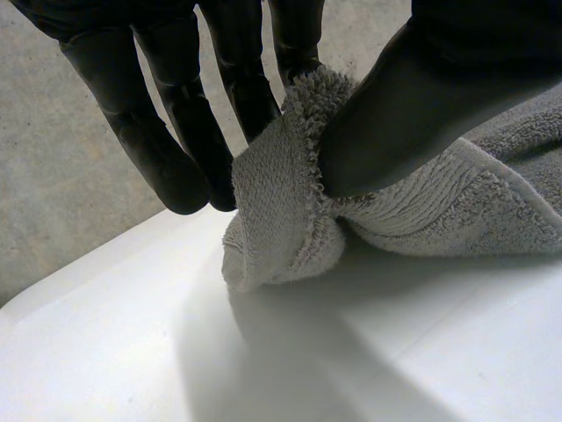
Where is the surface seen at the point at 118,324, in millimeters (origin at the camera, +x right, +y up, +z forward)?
(-152, -104, 320)

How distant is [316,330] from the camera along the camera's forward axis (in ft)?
0.699

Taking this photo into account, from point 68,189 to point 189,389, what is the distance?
0.477 meters

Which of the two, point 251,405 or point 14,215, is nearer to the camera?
point 251,405

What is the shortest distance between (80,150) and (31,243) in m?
0.172

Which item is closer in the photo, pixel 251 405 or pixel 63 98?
pixel 251 405

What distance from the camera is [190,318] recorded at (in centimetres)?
27.9

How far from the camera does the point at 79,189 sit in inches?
22.36

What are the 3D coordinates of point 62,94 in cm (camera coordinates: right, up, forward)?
(-34.0, 18.5, 53.0)

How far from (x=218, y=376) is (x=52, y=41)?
555 millimetres

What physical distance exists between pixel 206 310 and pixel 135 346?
0.213 feet

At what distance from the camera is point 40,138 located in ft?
1.740

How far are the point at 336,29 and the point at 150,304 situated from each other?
63.2cm

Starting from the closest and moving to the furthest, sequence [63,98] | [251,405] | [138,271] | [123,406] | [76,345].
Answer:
[251,405]
[123,406]
[76,345]
[138,271]
[63,98]

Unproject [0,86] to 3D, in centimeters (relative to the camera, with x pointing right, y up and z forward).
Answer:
(-40.9, 18.5, 49.7)

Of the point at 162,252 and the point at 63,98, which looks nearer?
the point at 162,252

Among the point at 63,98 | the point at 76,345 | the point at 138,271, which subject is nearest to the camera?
the point at 76,345

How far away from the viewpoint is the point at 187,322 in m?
0.276

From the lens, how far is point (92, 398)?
0.806 feet

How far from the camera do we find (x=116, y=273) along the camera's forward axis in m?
0.438

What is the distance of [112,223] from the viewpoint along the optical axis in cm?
60.0

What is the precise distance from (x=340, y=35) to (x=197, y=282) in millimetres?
601

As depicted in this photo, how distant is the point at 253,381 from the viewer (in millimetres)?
199
